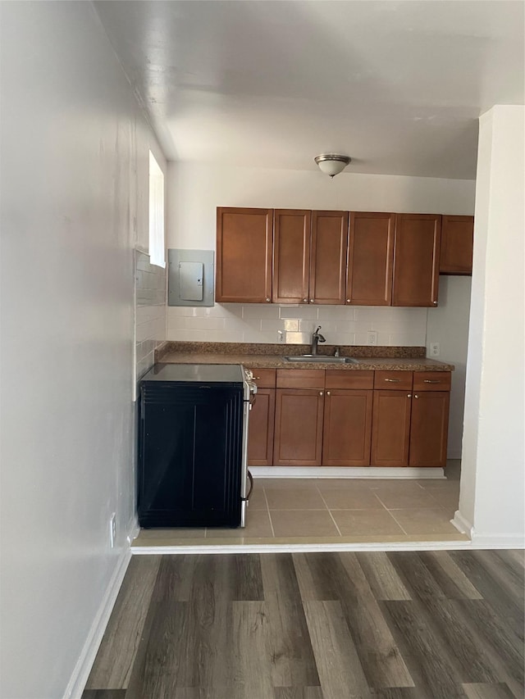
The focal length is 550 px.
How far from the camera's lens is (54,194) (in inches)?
62.4

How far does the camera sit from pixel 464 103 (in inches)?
114

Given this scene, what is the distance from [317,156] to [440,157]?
879mm

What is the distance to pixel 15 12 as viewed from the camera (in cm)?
130

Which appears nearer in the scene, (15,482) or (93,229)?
(15,482)

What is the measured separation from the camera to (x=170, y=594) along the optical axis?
2.53m

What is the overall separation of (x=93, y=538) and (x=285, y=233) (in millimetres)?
2727

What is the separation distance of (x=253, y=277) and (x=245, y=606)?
2.43 m

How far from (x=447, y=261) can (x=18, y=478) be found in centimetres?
374

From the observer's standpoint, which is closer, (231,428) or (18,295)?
(18,295)

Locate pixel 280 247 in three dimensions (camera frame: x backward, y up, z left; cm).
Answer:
(-418, 77, -13)

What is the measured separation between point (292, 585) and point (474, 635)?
82 centimetres

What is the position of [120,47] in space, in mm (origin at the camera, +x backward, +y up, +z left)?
(-2377, 1309, 612)

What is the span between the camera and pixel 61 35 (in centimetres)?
166

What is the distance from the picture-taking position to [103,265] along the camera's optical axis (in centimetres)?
223

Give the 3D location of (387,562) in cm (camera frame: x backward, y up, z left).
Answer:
(-290, -113, -66)

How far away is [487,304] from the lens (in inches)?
120

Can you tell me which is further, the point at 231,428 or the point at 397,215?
the point at 397,215

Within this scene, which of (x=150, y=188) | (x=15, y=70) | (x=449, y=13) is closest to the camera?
(x=15, y=70)

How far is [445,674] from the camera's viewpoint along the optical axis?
2.05 meters

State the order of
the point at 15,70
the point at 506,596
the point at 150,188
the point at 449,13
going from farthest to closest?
the point at 150,188 > the point at 506,596 > the point at 449,13 > the point at 15,70

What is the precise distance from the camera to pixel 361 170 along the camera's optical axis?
14.4ft

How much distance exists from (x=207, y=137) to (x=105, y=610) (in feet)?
9.37
